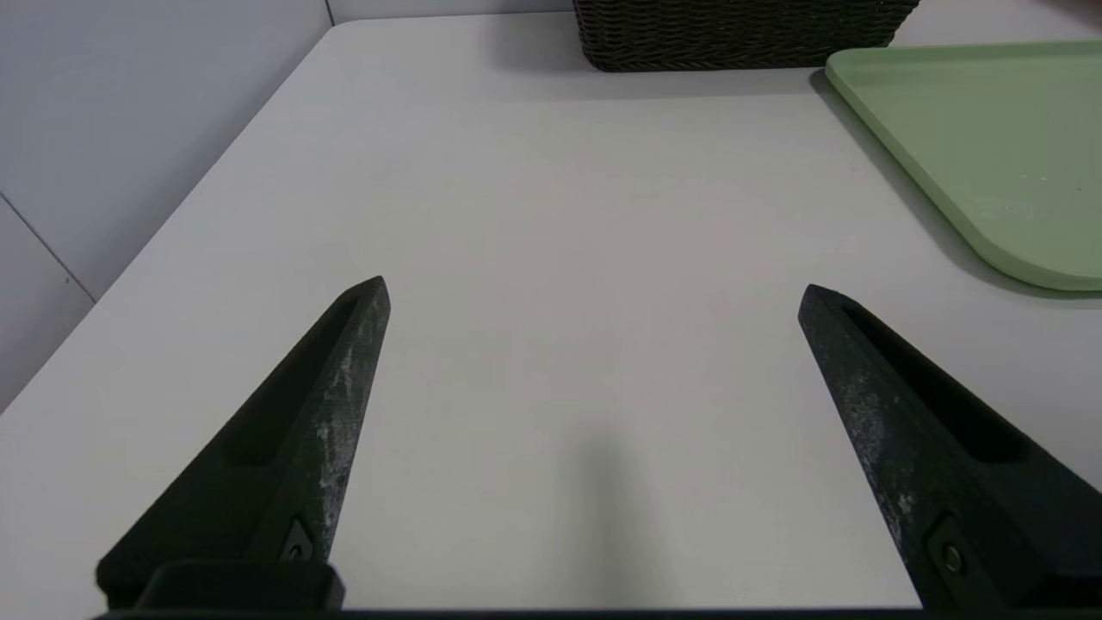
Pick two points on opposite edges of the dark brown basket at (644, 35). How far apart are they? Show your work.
True span ≈ 23.6 cm
Edge pixels: (580, 35), (893, 35)
Span in pixels = 893 - 580 = 313 px
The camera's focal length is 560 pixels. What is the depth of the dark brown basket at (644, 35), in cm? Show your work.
Depth = focal length · true span / span in pixels = 560 · 23.6 / 313 = 42.2 cm
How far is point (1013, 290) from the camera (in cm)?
24.8
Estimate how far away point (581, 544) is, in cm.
17.6
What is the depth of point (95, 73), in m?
0.29
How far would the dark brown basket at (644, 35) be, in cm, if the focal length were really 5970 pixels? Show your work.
Depth = focal length · true span / span in pixels = 5970 · 23.6 / 313 = 450.1 cm
